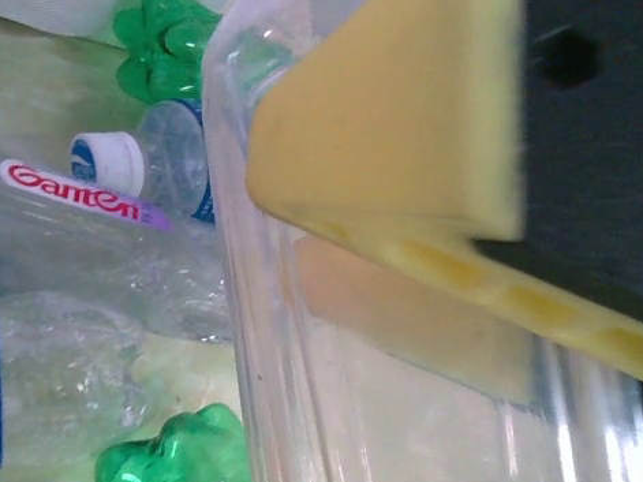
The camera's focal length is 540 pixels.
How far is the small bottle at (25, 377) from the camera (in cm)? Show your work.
Actual span ~ 5.7 cm
Opposite edges: (19, 296), (32, 466)
Span in pixels = sqrt((32 - 19)**2 + (466 - 296)**2) = 170 px
Distance from the camera = focal length * actual span / span in pixels = 540 * 5.7 / 170 = 18.1 cm
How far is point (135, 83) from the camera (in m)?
0.282
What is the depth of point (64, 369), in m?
0.174
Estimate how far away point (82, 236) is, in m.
0.204
